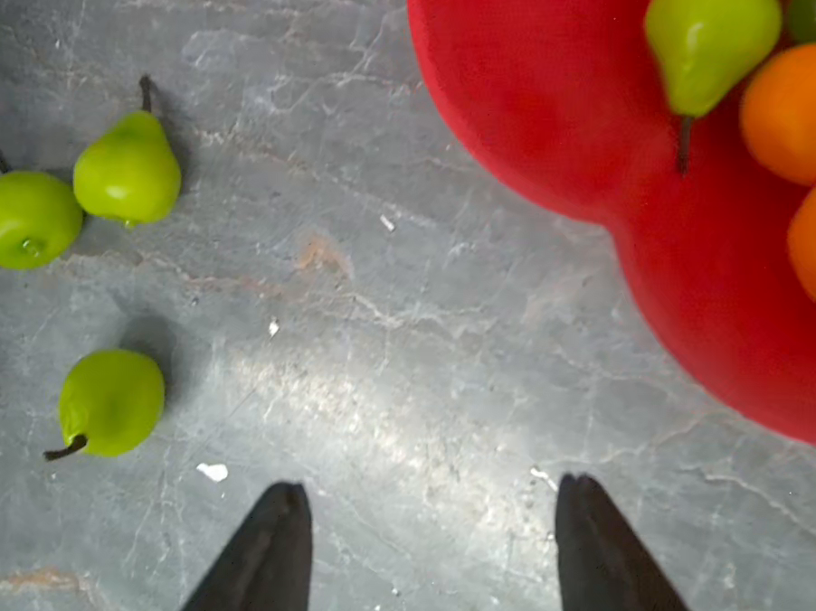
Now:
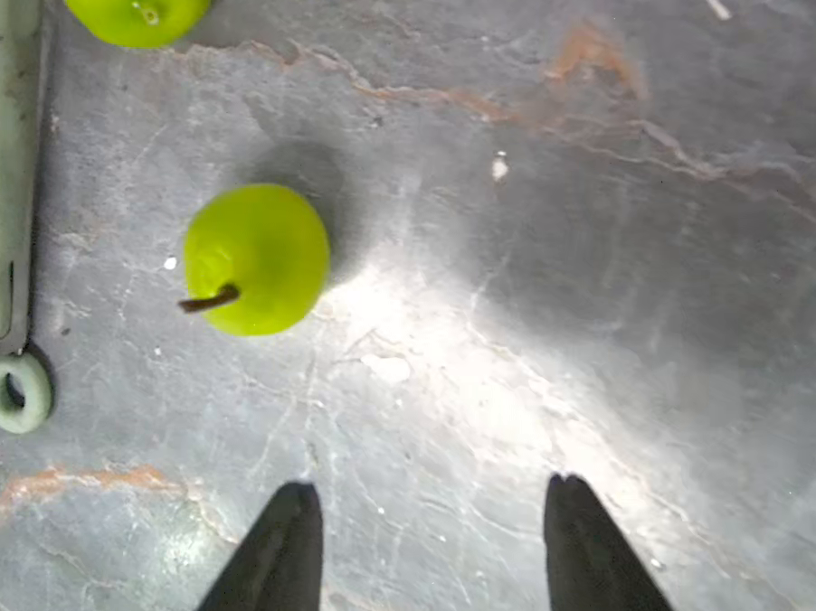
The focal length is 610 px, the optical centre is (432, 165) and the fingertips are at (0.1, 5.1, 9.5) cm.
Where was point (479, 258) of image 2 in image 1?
[266, 388]
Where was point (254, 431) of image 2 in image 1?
[125, 529]
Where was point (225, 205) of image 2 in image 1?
[88, 372]
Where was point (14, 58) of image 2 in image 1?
out of view
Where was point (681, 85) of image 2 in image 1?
[372, 270]
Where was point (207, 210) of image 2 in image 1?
[77, 376]
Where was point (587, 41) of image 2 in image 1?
[317, 244]
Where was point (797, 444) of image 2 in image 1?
[466, 495]
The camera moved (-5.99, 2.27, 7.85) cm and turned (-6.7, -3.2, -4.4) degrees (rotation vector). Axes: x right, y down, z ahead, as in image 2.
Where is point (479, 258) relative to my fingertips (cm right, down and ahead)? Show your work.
Same point in image 1: (266, 388)
Lens distortion: small
Without the rotation = (266, 388) rotated by (6.7, 3.2, 4.4) degrees = (294, 296)
Parallax in x = 294 − 479 = -185 px
Pixels from centre = 294 − 432 = -138 px
Depth = (focal length × move right − pixels from centre × move ahead) ÷ parallax = (610 × (-5.99) − (-138) × 7.85) ÷ (-185) = (-3653.9 − (-1083.3)) ÷ (-185) = -2570.6 ÷ (-185) = 13.9 cm
Right of the camera = (x − centre x) × depth ÷ focal length = (479 − 432) × 13.9 ÷ 610 = 1.1 cm
Down from the camera = (y − centre y) × depth ÷ focal length = (258 − 165) × 13.9 ÷ 610 = 2.1 cm
From the fingertips = (right, down, depth) − fingertips = (1.1, 2.1, 13.9) − (0.1, 5.1, 9.5) = (1.0, -3.0, 4.4) cm
Between the fingers? no
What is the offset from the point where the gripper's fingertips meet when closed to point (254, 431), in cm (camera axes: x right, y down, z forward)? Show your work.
Same point in image 1: (125, 529)
Lens distortion: small
Without the rotation = (125, 529) rotated by (6.7, 3.2, 4.4) degrees = (160, 410)
Parallax in x = 160 − 254 = -94 px
Pixels from centre = 160 − 432 = -272 px
Depth = (focal length × move right − pixels from centre × move ahead) ÷ parallax = (610 × (-5.99) − (-272) × 7.85) ÷ (-94) = (-3653.9 − (-2135.2)) ÷ (-94) = -1518.7 ÷ (-94) = 16.2 cm
Right of the camera ≈ -4.7 cm
Down from the camera ≈ 6.6 cm
From the fingertips = (right, down, depth) − fingertips = (-4.7, 6.6, 16.2) − (0.1, 5.1, 9.5) = (-4.8, 1.5, 6.7) cm
Between the fingers? no
